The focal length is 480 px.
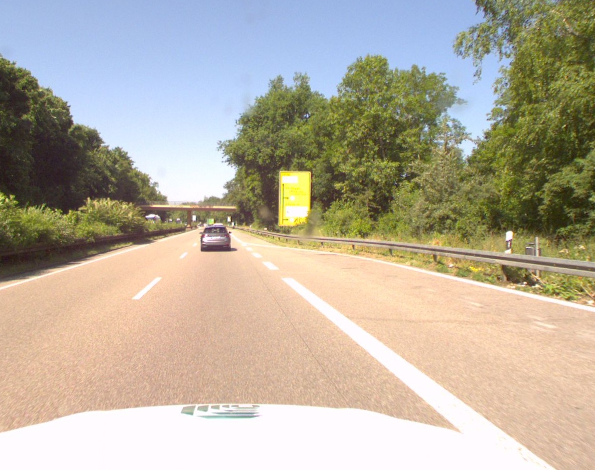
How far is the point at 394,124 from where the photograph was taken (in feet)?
136

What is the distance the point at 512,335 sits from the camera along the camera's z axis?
711 cm

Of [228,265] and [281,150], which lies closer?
[228,265]

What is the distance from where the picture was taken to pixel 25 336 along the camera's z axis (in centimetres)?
614

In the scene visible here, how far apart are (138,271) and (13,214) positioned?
14.7 ft

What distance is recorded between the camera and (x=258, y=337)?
6.47m

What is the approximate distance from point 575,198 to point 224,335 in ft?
39.8

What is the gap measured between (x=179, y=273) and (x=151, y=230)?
36.2 metres

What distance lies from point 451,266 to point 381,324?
998 centimetres

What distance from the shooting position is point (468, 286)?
1227cm

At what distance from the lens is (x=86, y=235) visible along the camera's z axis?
23.5m

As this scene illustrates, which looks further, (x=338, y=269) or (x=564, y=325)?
(x=338, y=269)

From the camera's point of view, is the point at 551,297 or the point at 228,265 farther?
the point at 228,265

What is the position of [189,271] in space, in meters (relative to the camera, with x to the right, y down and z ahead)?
(-3.57, 1.17, 15.28)

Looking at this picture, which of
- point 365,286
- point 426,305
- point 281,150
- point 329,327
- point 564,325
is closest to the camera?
point 329,327

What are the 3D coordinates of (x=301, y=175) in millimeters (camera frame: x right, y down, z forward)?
(-105, -5773, 47804)

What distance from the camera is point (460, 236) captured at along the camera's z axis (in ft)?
64.5

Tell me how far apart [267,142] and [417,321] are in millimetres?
43016

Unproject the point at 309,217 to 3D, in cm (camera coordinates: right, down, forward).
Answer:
(72, -171, 4833)

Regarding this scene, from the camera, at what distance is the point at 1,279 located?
41.5 ft

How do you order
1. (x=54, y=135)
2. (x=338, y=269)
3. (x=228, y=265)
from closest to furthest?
(x=338, y=269), (x=228, y=265), (x=54, y=135)

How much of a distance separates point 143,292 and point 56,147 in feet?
210

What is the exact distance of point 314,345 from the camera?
6267 mm
